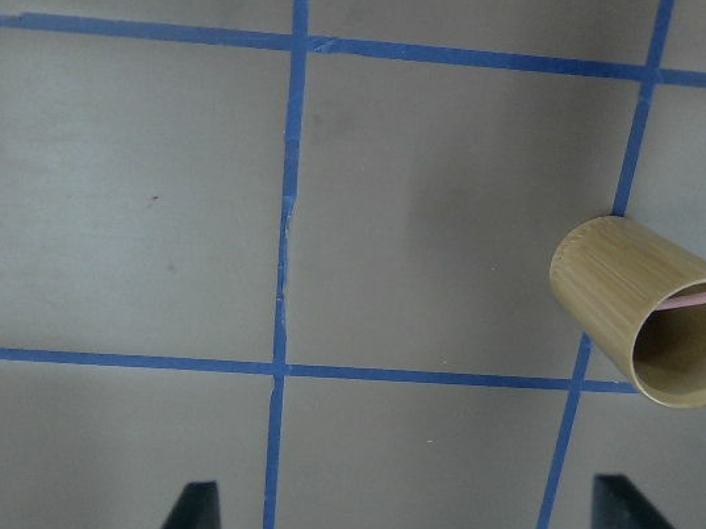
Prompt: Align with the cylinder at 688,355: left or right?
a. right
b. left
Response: a.

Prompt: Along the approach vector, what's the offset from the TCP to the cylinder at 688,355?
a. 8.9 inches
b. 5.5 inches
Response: a.

